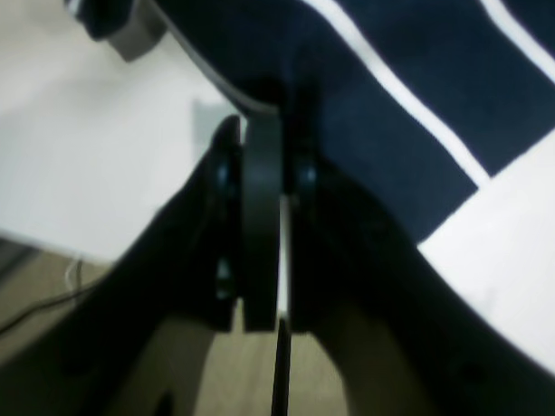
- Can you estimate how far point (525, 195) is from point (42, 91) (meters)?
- 0.183 m
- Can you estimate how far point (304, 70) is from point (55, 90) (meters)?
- 0.092 m
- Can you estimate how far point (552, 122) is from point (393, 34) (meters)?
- 0.062 m
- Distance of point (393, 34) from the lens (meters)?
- 0.153 m
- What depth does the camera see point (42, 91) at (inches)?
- 7.0 in
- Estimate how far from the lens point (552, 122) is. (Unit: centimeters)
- 16.5 cm
